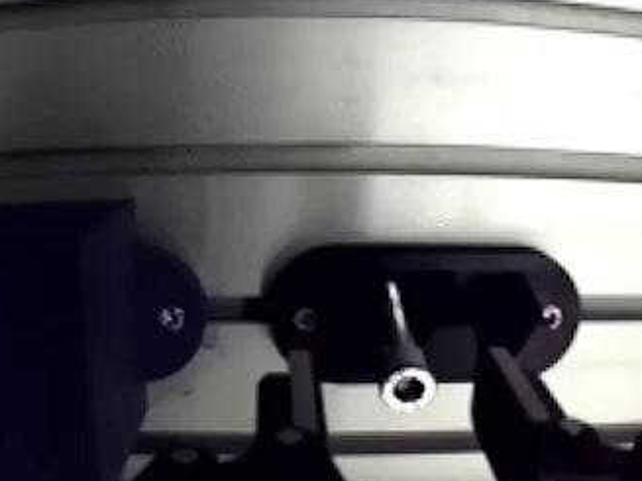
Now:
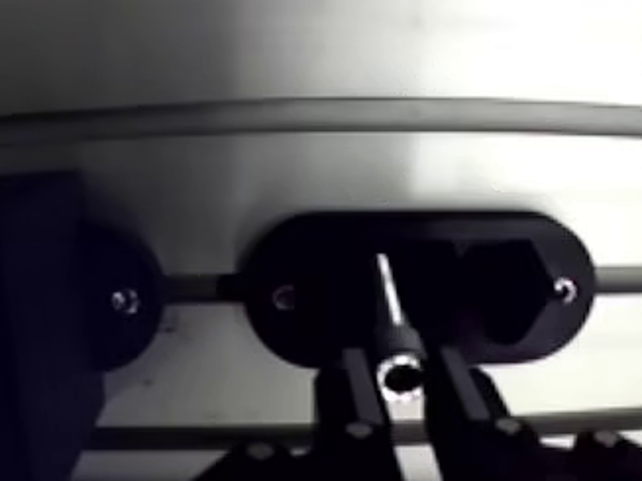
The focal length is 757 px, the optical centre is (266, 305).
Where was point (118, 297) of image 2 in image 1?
[166, 315]
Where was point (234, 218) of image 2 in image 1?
[265, 248]
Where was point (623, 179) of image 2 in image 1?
[613, 219]
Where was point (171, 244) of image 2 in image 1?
[212, 269]
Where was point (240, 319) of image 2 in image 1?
[266, 337]
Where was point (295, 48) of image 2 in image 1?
[328, 98]
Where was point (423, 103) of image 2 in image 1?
[438, 149]
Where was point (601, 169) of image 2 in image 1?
[594, 210]
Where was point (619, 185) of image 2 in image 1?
[610, 224]
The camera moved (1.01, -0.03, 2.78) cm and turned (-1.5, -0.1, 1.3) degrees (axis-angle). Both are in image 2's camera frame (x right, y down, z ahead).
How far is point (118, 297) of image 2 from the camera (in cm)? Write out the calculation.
Same point in image 1: (166, 315)
Lens distortion: small
Without the rotation = (166, 315) rotated by (1.5, 0.1, -1.3) degrees = (167, 297)
Shift in x = 167 - 118 = 49 px
Pixels from centre = 167 - 266 = -99 px
Depth = (focal length * move right - pixels from centre * move ahead) / shift = (757 * 1.01 - (-99) * 2.78) / 49 = (764.57 - (-275.22)) / 49 = 1039.79 / 49 = 21.2 cm
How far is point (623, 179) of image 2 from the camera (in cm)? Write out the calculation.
Same point in image 1: (613, 219)
Lens distortion: too large to triangulate
Estimated depth: about 20.8 cm
